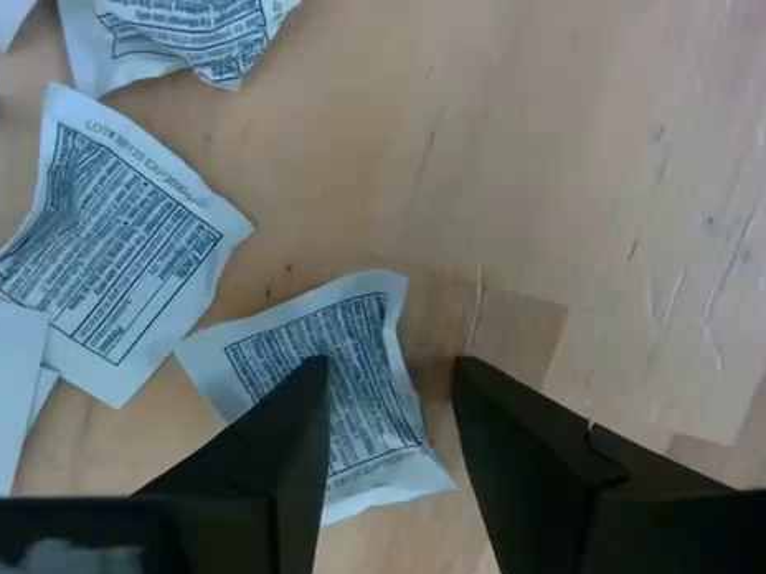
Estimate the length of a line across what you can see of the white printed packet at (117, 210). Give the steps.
Physical size ≈ 3.9 cm
Edges: (41, 311), (165, 148)
Size in pixels = sqrt((165 - 41)^2 + (311 - 148)^2) = 205 px
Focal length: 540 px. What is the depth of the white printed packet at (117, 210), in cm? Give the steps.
Distance = focal length * physical size / size in pixels = 540 * 3.9 / 205 = 10.3 cm
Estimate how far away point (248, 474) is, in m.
0.06
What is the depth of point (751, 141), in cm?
10.0
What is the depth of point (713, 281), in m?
0.10
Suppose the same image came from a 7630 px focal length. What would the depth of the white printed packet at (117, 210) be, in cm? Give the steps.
Distance = focal length * physical size / size in pixels = 7630 * 3.9 / 205 = 145.2 cm
